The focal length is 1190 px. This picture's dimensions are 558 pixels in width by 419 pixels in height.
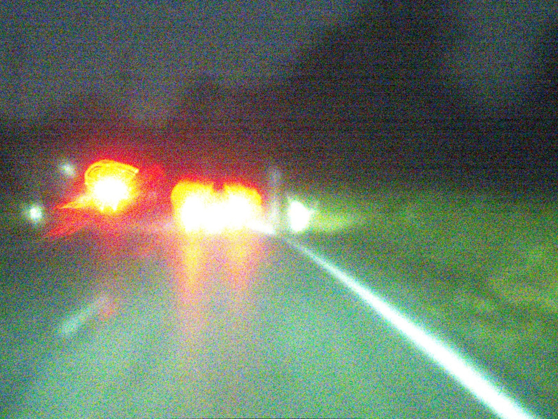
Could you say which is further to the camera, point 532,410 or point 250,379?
point 250,379

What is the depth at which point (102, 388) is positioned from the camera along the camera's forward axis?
916 centimetres

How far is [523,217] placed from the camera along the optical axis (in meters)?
29.8

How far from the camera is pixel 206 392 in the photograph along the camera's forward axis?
889 centimetres

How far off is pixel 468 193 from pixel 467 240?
771cm

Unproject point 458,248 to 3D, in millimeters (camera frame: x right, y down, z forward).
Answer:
(4573, 988, 30611)

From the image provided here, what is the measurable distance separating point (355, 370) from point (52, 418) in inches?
123

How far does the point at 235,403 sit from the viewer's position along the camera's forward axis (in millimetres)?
8441

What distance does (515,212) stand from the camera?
30.3 meters

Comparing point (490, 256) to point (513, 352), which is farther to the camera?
point (490, 256)

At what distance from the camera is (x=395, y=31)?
4631 centimetres

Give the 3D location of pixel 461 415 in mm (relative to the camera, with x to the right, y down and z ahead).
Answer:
(1210, 1357, 7959)

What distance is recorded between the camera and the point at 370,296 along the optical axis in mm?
17563

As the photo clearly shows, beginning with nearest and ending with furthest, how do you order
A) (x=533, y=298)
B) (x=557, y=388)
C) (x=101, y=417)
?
(x=101, y=417) < (x=557, y=388) < (x=533, y=298)

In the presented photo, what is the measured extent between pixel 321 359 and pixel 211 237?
71.7 feet

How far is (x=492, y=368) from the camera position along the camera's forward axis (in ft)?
30.4

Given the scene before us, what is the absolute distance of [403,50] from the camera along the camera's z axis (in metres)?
46.3

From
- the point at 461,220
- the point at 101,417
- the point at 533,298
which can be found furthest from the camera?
the point at 461,220

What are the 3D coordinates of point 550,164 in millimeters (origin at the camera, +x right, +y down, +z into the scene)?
(6664, -1104, 29465)

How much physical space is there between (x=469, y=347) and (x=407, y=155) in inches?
1463

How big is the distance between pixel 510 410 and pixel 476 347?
3.74m

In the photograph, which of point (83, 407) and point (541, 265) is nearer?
point (83, 407)

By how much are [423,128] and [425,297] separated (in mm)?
30286
